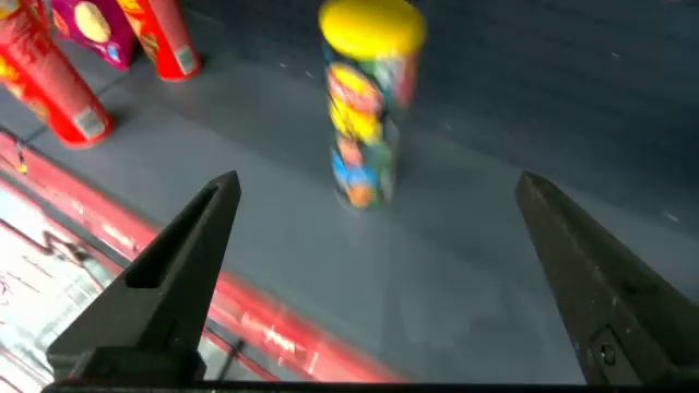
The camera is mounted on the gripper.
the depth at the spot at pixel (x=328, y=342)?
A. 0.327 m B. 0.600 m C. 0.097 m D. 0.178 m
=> A
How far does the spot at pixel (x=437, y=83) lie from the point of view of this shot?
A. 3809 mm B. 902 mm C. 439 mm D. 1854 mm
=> C
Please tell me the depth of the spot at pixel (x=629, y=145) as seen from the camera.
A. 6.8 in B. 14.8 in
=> B
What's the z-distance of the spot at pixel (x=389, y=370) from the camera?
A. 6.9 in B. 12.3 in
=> B
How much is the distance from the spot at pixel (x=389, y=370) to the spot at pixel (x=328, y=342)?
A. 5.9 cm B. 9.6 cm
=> A
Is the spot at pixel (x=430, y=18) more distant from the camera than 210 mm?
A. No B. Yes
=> B
